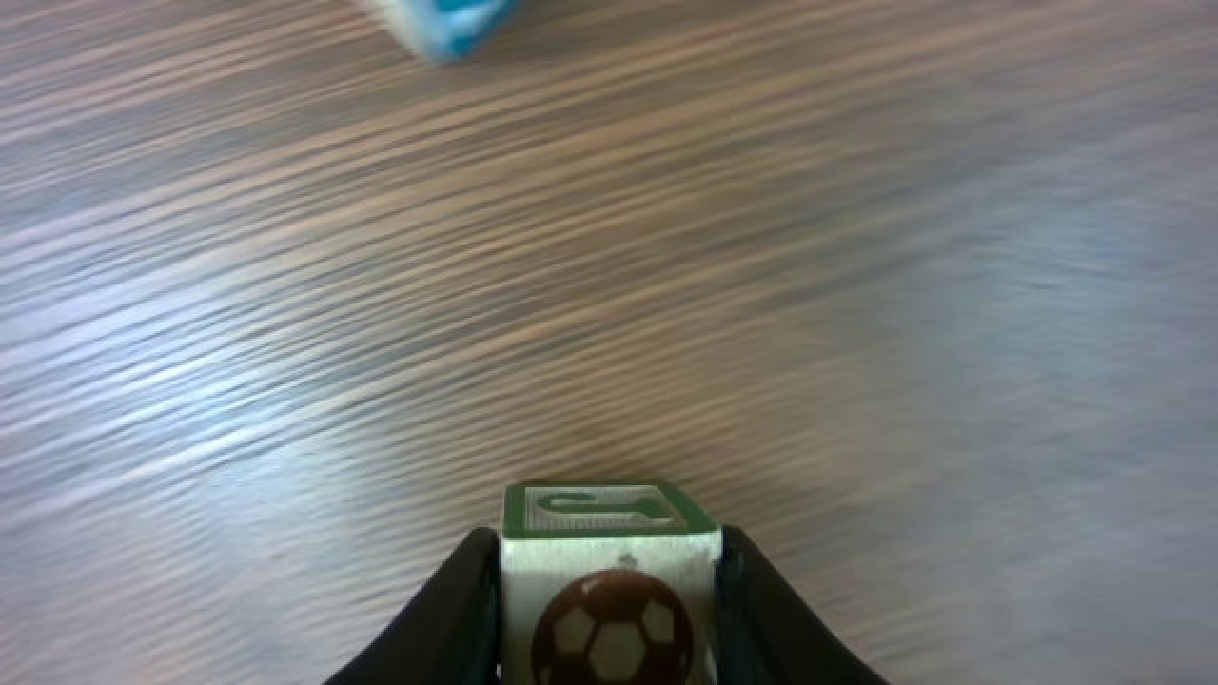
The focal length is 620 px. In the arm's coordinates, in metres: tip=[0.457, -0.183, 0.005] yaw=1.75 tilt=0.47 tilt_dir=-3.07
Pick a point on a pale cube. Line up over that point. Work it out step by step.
Pale cube: pixel (613, 619)
Where the gripper would land: (603, 562)
Error right in the image ≈ 0.001 m
Error up in the image ≈ 0.000 m
Image right, in the arm's axes = (cos(yaw), sin(yaw)) = (cos(1.75), sin(1.75)) = (-0.178, 0.984)
Image up, in the arm's axes = (-sin(yaw), cos(yaw)) = (-0.984, -0.178)
Move = error right × image right + error up × image up = 0.001 × (-0.178, 0.984) + 0.000 × (-0.984, -0.178) = (0.000, 0.001) m
Goal = tip + move = (0.457, -0.183) + (0.000, 0.001) = (0.457, -0.182) m
Distance to move = √(0.000² + 0.001²) = 0.001 m
Already lined up (within 0.02 m)? 0.001 < 0.02, so yes
